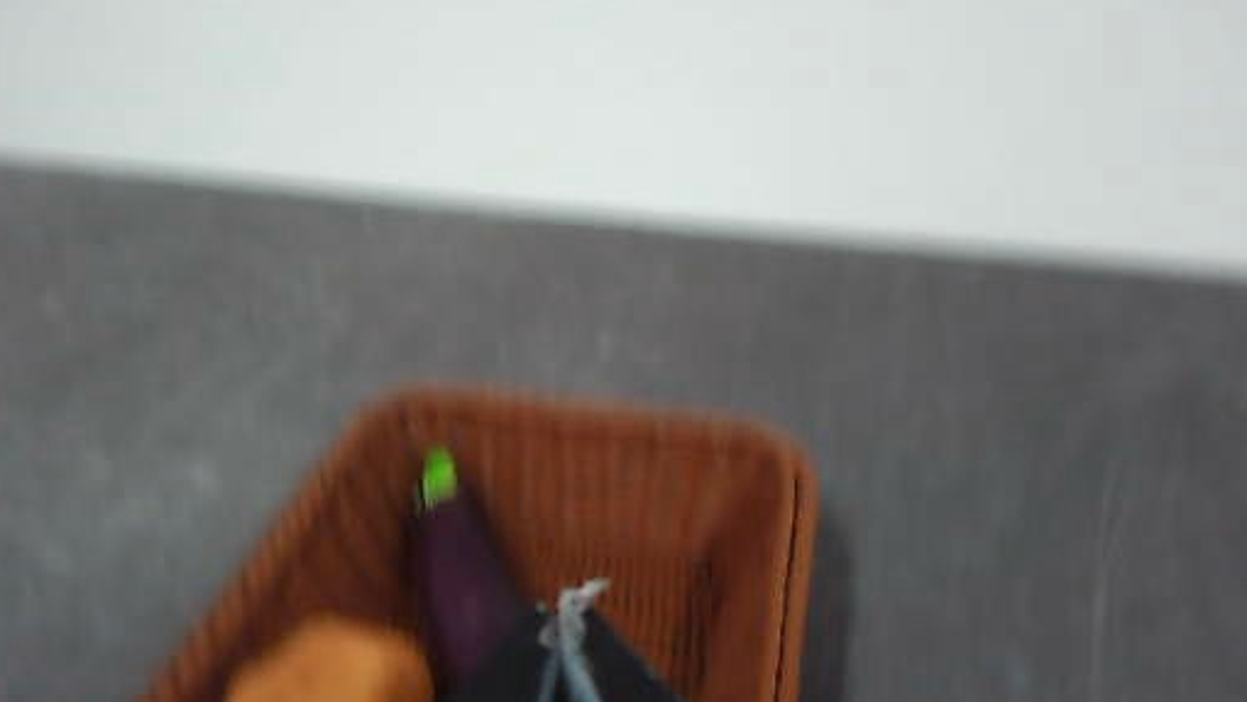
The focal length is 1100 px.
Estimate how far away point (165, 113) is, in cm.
81.6
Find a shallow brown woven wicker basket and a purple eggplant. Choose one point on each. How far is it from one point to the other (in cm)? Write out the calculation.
Shallow brown woven wicker basket: at (688, 507), depth ~ 47.0 cm
Purple eggplant: at (475, 605), depth ~ 38.9 cm
Offset across the image ~ 8.8 cm
Depth offset = 47.0 - 38.9 = 8.1 cm
Distance = sqrt(offset across the image**2 + depth offset**2) = sqrt(8.8**2 + 8.1**2) = 12.0 cm
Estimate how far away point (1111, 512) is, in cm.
51.7
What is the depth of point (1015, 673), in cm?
43.6
